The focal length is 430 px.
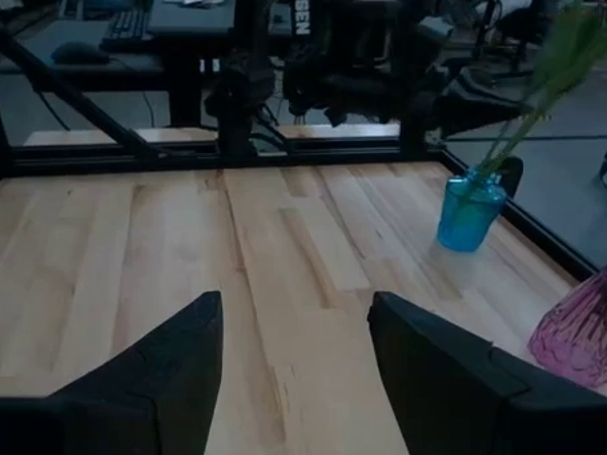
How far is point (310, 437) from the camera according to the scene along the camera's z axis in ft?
1.09

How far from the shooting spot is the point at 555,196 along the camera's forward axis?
8.361 ft

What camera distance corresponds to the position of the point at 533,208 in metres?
2.41

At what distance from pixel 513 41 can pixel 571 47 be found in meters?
4.89

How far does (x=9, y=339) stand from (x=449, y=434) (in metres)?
0.42

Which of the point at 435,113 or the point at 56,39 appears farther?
the point at 56,39

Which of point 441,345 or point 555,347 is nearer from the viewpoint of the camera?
point 441,345

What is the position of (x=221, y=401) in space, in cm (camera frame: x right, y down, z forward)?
(-6.7, 14.2, 34.6)

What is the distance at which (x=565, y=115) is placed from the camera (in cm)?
374.9

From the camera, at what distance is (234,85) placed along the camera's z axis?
24.50 inches

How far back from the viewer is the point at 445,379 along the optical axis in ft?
0.24

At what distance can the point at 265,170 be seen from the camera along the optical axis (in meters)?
0.69

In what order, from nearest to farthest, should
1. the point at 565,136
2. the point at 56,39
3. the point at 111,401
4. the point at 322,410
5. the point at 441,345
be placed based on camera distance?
the point at 111,401, the point at 441,345, the point at 322,410, the point at 56,39, the point at 565,136

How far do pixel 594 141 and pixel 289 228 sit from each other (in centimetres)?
349.6

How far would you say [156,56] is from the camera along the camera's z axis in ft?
3.22

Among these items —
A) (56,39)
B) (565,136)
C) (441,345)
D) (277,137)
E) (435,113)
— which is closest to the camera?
(441,345)

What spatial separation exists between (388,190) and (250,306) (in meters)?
0.33

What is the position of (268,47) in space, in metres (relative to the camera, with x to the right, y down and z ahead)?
(-0.051, -0.254, 0.609)

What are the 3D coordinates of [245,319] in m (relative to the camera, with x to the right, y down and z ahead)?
(-0.058, 0.091, 0.422)

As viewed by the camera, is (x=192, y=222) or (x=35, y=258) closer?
(x=35, y=258)

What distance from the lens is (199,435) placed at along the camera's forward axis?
0.08 meters

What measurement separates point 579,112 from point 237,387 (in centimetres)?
433.7

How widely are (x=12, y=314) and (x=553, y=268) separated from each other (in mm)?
604
